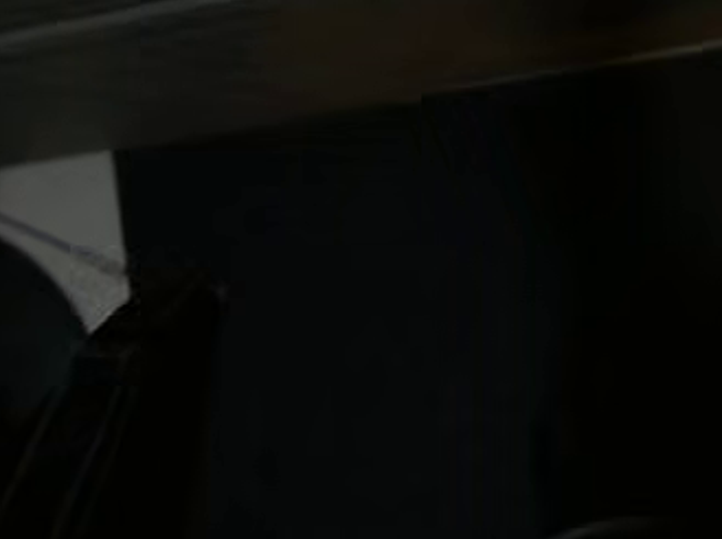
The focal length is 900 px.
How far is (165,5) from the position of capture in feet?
1.159

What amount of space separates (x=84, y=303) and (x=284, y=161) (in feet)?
0.579

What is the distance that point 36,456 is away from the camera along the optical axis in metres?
0.080

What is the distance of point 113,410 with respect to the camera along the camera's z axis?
0.084 metres

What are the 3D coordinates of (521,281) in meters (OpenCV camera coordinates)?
(0.112, 0.008, 0.617)

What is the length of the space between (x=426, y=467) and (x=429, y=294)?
12.0 centimetres

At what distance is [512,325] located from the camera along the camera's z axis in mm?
618

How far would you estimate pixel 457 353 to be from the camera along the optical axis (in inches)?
24.49

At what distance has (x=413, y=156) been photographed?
62.5 centimetres

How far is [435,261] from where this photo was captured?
0.625 m

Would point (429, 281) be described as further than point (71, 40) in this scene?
Yes

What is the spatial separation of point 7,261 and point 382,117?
28.7cm

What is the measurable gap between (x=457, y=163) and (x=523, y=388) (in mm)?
164

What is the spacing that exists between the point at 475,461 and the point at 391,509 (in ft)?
0.220

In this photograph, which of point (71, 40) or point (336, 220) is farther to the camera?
point (336, 220)

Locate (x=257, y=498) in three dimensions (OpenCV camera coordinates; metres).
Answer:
(-0.071, 0.159, 0.638)

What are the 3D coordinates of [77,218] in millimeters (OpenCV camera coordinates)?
(-203, -38, 655)

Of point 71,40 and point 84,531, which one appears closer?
point 84,531

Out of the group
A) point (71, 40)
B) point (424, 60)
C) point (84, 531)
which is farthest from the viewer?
point (424, 60)

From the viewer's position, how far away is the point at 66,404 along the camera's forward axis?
85mm

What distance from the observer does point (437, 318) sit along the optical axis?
2.049ft

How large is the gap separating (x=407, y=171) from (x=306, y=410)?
0.183 m

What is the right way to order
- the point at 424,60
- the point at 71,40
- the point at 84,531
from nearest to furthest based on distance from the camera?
the point at 84,531, the point at 71,40, the point at 424,60
